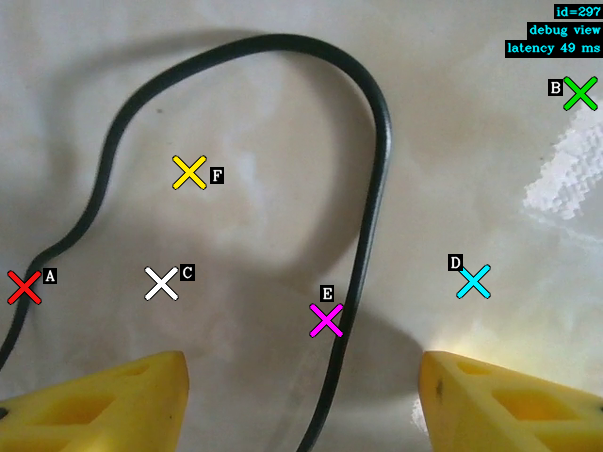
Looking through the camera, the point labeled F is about 4 inches away.
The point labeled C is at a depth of 4 inches.
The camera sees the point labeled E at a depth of 4 inches.
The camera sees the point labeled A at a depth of 5 inches.
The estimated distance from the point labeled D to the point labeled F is 3 inches.
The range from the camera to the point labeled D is 3 inches.
